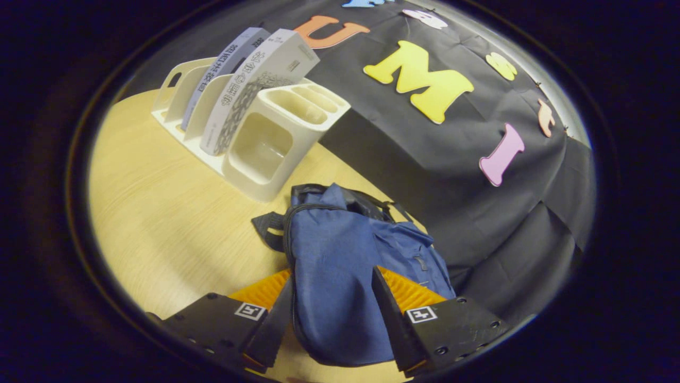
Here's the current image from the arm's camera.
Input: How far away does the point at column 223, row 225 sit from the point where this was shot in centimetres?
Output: 17.9
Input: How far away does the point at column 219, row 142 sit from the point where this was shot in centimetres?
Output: 21.7
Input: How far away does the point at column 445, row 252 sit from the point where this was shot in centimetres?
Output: 68.7
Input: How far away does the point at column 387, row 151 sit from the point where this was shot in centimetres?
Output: 57.5
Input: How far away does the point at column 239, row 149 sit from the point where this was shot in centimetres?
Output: 22.1
